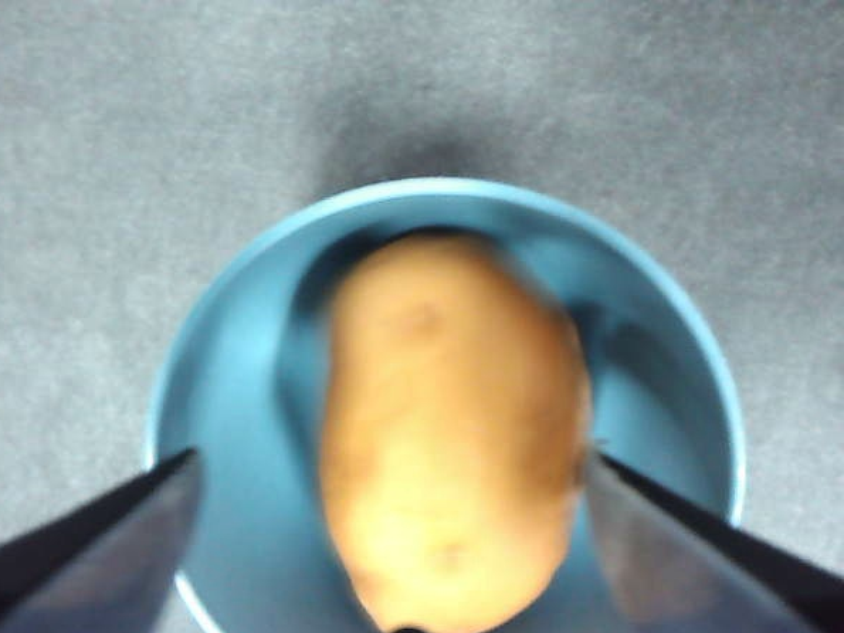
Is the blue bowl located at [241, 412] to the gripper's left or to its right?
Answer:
Easy: left.
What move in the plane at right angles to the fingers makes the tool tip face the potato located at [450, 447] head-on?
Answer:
Move the gripper 9mm to the right and 9mm up.
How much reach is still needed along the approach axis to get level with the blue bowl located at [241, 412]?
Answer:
Estimated 26mm.
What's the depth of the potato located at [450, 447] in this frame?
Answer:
It's 122mm away.
